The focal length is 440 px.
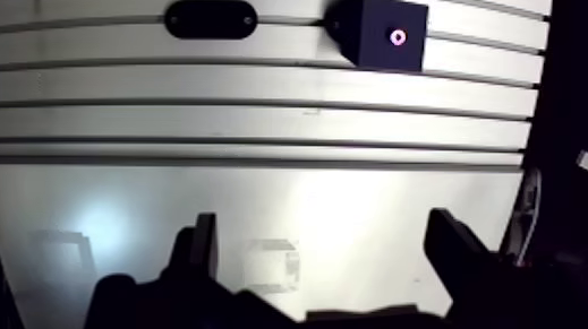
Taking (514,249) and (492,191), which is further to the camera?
(514,249)

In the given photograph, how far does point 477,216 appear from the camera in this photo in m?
0.618

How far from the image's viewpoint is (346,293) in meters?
0.645

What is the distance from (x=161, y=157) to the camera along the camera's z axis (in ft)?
1.736

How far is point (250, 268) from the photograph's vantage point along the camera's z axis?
60.3 cm

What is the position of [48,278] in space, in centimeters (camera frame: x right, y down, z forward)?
(-37.0, 17.5, 56.8)

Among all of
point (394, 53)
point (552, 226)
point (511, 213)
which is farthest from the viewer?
point (552, 226)

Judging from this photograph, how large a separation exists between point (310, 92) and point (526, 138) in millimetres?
339

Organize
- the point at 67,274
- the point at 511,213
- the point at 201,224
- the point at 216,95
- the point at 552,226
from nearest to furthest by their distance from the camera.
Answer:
the point at 201,224, the point at 216,95, the point at 67,274, the point at 511,213, the point at 552,226

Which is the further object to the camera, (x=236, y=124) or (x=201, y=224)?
(x=236, y=124)

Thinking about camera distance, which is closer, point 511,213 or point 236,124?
point 236,124

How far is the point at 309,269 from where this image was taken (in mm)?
618

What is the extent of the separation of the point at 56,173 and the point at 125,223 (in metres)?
0.115

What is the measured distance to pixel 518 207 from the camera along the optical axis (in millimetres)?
627

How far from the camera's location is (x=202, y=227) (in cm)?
14.9

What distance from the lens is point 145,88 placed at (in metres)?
0.491

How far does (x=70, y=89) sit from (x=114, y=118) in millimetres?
68

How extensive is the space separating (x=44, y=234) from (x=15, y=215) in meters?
0.052

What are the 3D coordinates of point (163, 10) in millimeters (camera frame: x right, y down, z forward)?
(-145, -177, 457)

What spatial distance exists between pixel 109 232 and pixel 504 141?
1.887ft

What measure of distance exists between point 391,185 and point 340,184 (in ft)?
0.235

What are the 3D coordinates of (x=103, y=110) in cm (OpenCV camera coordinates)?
(-23.2, -6.8, 49.4)

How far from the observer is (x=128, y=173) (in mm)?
518
